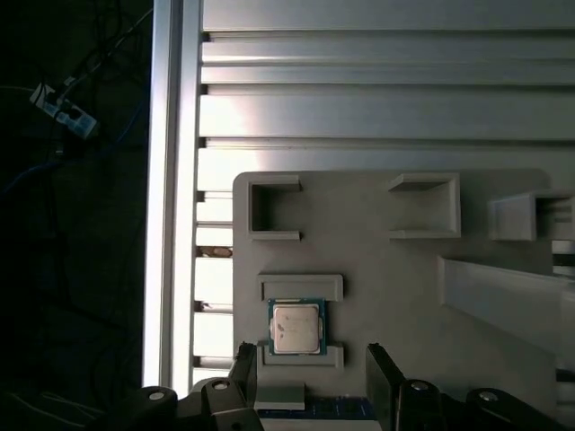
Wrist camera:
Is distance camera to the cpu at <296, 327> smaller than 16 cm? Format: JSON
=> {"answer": false}
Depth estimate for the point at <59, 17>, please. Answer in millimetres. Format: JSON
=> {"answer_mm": 1138}
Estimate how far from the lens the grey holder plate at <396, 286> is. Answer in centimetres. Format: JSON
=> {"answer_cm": 24.3}
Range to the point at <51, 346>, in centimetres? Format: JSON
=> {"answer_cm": 110.7}
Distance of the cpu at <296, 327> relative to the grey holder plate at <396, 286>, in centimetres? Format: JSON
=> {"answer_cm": 7.4}
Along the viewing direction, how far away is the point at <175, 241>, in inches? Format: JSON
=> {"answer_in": 10.3}
